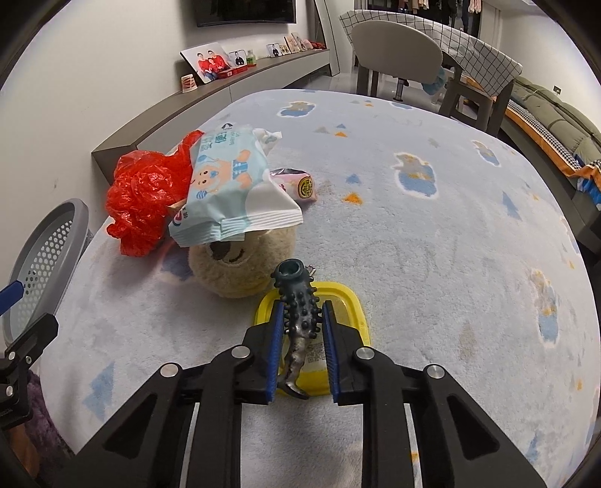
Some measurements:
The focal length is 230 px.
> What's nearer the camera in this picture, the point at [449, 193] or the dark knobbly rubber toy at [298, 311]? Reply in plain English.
Weighing the point at [449, 193] against the dark knobbly rubber toy at [298, 311] for camera distance, the nearer is the dark knobbly rubber toy at [298, 311].
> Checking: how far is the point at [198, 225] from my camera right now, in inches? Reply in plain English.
The z-distance from the camera to the point at [198, 225] is 4.2 inches.
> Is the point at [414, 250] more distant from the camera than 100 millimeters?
Yes.
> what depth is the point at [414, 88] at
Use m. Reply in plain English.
The camera sees the point at [414, 88] at a depth of 2.262 meters.
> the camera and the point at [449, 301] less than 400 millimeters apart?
Yes.
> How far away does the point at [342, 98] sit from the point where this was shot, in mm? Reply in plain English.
The point at [342, 98] is at a depth of 385 millimeters.
